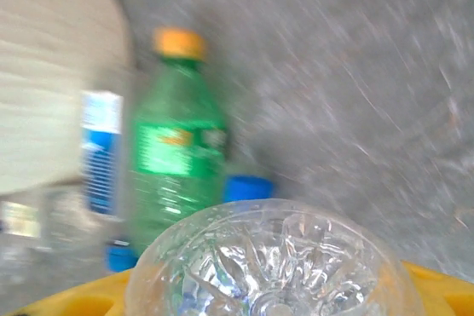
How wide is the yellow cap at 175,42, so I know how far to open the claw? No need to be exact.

0.02 meters.

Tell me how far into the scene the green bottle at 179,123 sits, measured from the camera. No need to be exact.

0.21 meters.

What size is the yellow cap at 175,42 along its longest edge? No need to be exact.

0.03 meters.

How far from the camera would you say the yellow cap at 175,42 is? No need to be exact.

0.22 meters.

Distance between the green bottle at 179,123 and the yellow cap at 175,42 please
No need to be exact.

0.05 meters.

